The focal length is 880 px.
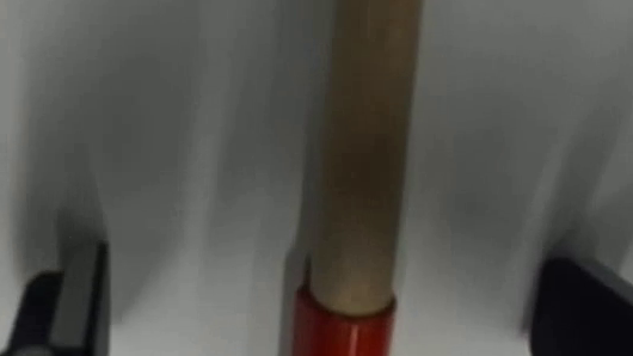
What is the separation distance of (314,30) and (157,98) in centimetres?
2.8

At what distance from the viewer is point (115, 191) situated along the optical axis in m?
0.152

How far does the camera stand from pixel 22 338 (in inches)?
4.98

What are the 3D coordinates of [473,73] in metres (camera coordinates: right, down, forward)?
(0.025, -0.017, 0.151)

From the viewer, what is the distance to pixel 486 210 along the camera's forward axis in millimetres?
163

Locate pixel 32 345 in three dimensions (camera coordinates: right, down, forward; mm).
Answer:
(-39, 23, 115)

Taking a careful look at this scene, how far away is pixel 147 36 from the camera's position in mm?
141

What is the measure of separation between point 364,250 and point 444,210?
2.2 cm

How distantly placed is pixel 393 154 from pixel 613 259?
0.053 metres

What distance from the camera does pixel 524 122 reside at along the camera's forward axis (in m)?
0.156

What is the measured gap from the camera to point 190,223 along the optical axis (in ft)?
0.516

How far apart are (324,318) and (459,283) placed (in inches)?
1.20

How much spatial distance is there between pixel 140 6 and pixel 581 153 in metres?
0.079

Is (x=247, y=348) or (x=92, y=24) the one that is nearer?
(x=92, y=24)

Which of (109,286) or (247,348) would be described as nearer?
(109,286)

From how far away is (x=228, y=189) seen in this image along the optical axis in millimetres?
155

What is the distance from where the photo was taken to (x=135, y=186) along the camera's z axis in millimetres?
152

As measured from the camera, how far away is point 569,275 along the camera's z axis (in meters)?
0.162

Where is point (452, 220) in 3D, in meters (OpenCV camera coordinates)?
(0.024, 0.008, 0.164)
